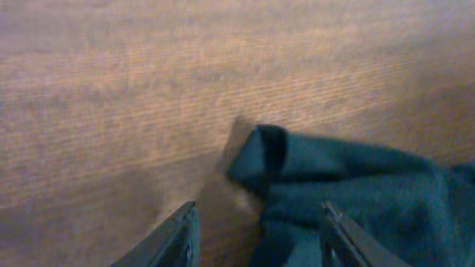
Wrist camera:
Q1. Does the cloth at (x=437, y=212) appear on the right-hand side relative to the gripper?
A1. Yes.

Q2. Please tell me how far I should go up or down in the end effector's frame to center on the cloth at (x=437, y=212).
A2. It's 2.5 cm down.

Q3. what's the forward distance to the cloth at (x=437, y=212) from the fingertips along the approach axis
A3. The cloth at (x=437, y=212): 2.6 cm.

